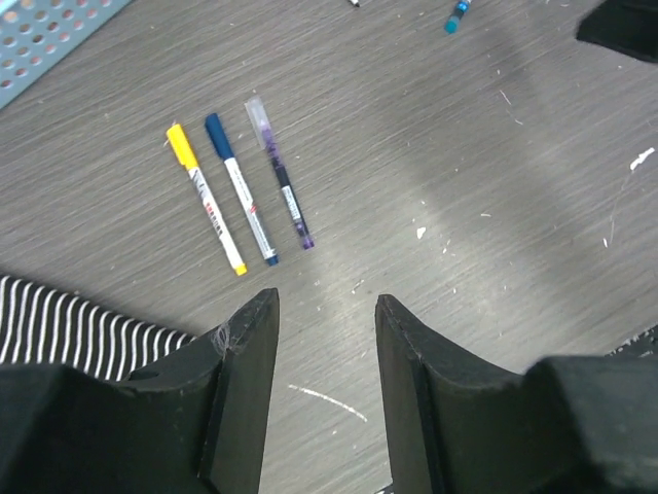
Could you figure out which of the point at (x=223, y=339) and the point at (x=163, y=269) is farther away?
The point at (x=163, y=269).
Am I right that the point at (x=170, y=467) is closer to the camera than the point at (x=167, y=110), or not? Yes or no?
Yes.
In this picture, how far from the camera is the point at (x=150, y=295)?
About 35.0 cm.
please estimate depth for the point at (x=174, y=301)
About 35.1 cm.
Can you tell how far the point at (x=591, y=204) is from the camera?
About 38.6 cm.
